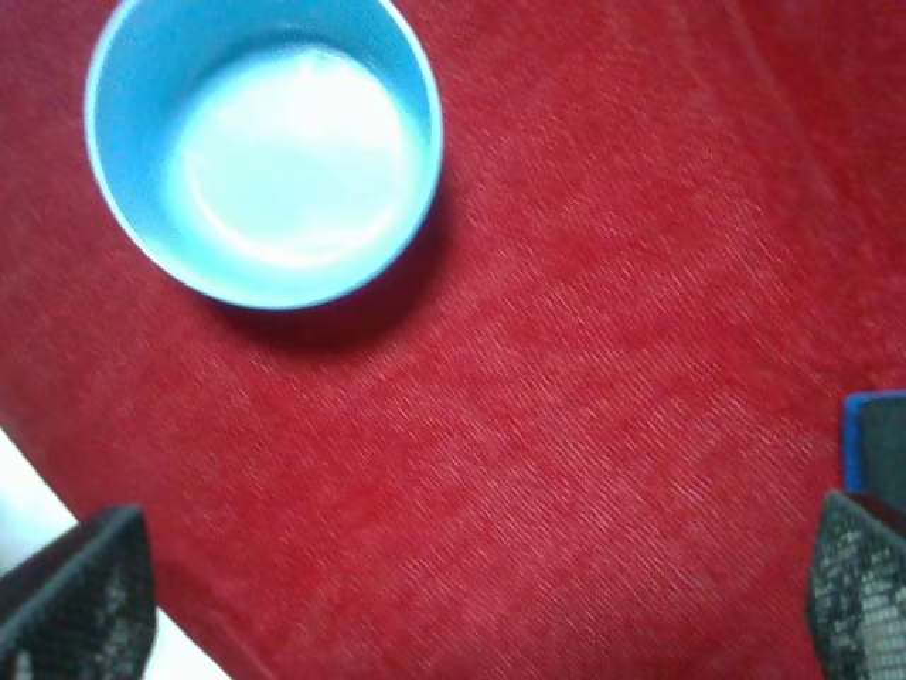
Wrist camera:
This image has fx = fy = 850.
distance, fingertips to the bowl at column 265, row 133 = 24.6 centimeters
